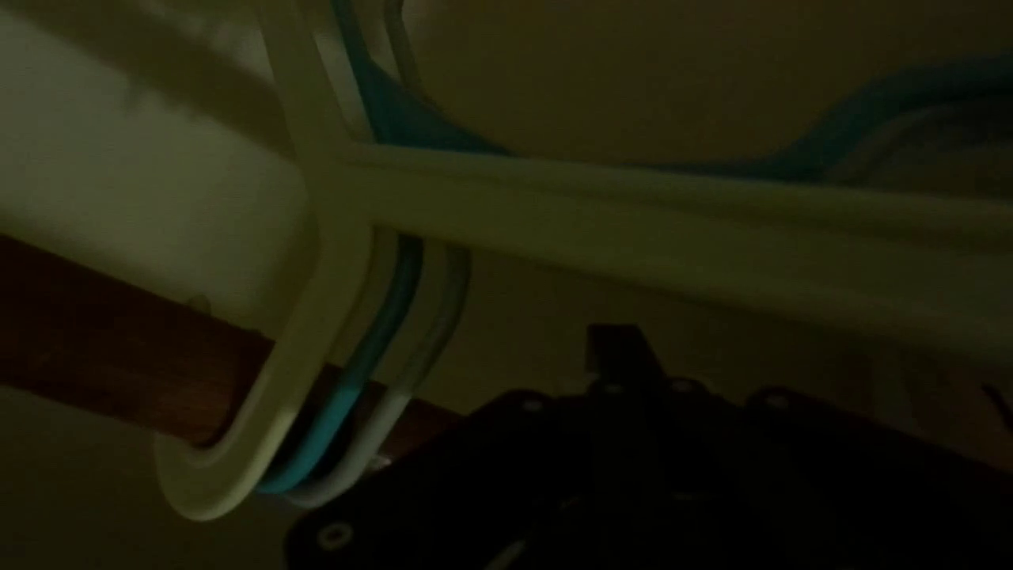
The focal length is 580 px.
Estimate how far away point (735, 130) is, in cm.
44.5
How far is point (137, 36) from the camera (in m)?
0.328
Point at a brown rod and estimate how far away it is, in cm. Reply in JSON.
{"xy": [111, 349], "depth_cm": 13.6}
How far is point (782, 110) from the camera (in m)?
0.449
